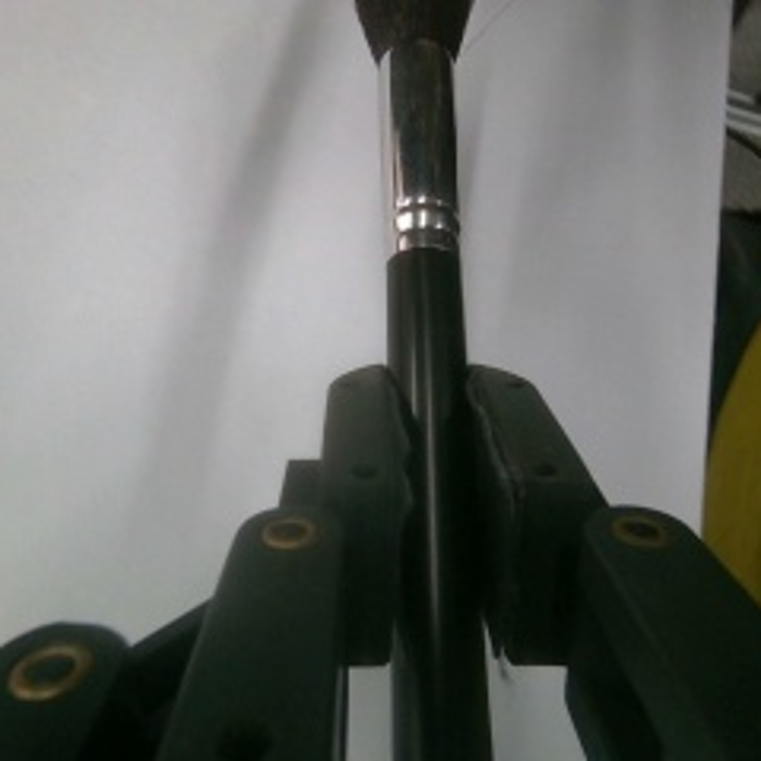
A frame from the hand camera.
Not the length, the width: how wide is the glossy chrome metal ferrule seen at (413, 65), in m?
Close to 0.010 m.
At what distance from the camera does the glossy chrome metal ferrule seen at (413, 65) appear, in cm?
It's roughly 10.7 cm from the lens.
